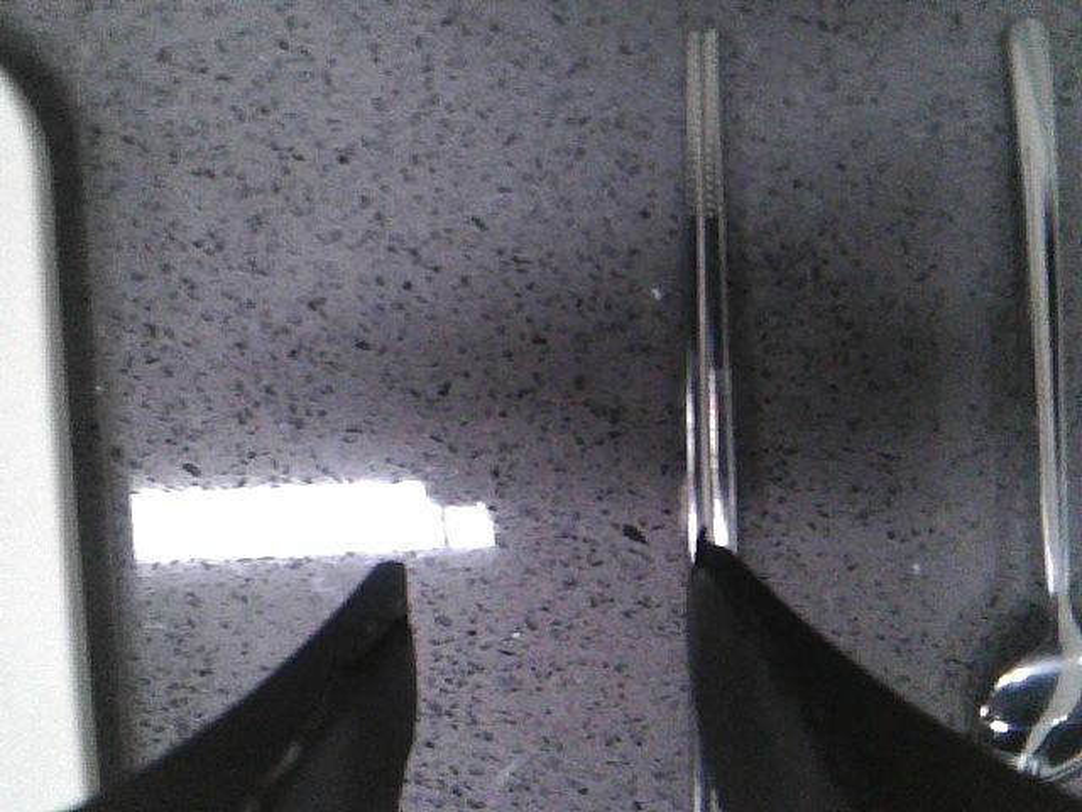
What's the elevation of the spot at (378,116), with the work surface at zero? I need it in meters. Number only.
0.000

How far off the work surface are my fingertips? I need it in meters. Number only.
0.082

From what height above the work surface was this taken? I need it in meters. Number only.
0.194

